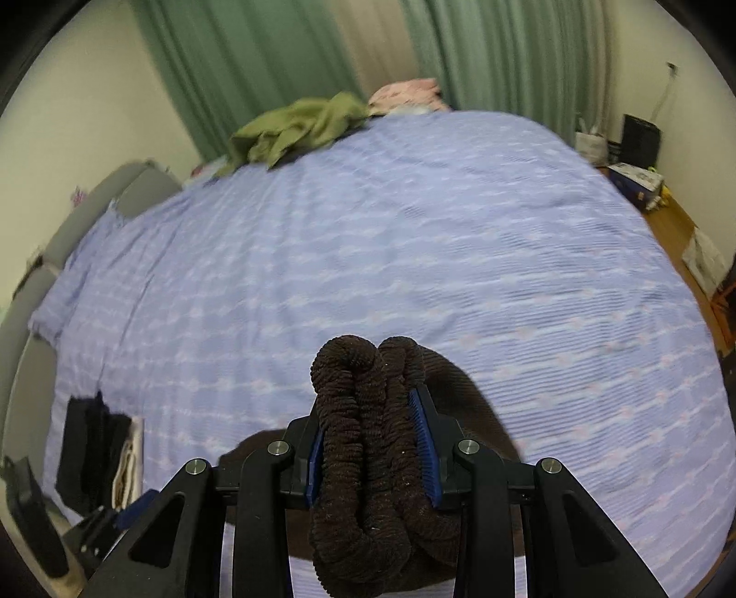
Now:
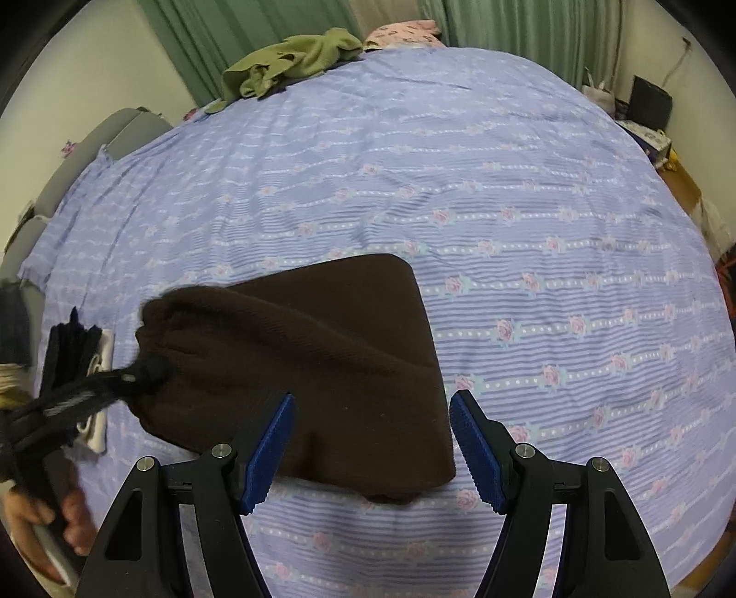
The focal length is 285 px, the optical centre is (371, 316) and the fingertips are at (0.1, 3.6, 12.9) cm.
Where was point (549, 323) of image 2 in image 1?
[556, 434]
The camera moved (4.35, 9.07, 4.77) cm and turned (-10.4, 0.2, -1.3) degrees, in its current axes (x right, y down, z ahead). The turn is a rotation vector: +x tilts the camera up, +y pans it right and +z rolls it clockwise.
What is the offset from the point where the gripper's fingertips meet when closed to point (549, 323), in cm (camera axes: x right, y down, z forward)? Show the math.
In image 1: (556, 434)
Lens distortion: too large to triangulate
Estimated depth ≈ 24.4 cm
Right of the camera ≈ 17.8 cm
Down from the camera ≈ 0.7 cm
From the fingertips = (right, down, depth) - fingertips = (17.8, 0.7, 24.4) - (0.1, 3.6, 12.9) = (17.7, -2.9, 11.5) cm
Between the fingers? no
